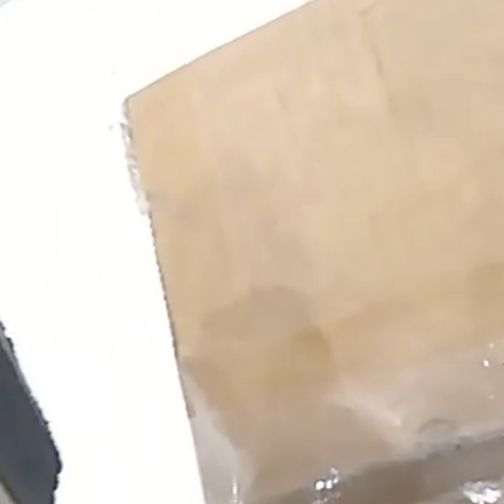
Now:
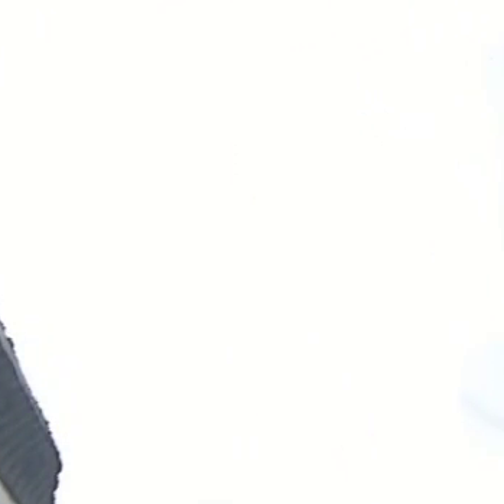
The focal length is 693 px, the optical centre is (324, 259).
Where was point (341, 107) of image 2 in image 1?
[92, 367]
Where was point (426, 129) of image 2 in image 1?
[170, 389]
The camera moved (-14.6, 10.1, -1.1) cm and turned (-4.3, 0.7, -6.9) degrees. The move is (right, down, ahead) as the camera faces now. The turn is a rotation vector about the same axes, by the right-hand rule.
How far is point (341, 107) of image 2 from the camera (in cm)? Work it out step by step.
Match in image 1: (92, 367)
Lens distortion: small
With the camera's turn undone = (92, 367) rotated by (4.3, -0.7, 6.9) degrees = (76, 286)
Disparity in x = 76 − 341 = -265 px
Pixels from centre = 76 − 324 = -248 px
Depth = (focal length × move right − pixels from centre × move ahead) ÷ disparity = (693 × (-14.6) − (-248) × (-1.1)) ÷ (-265) = (-10117.8 − 272.8) ÷ (-265) = -10390.6 ÷ (-265) = 39.2 cm
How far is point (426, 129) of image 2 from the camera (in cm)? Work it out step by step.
Match in image 1: (170, 389)
Lens distortion: small
With the camera's turn undone = (170, 389) rotated by (4.3, -0.7, 6.9) degrees = (151, 317)
Disparity in x = 151 − 426 = -275 px
Pixels from centre = 151 − 324 = -173 px
Depth = (focal length × move right − pixels from centre × move ahead) ÷ disparity = (693 × (-14.6) − (-173) × (-1.1)) ÷ (-275) = (-10117.8 − 190.3) ÷ (-275) = -10308.1 ÷ (-275) = 37.5 cm
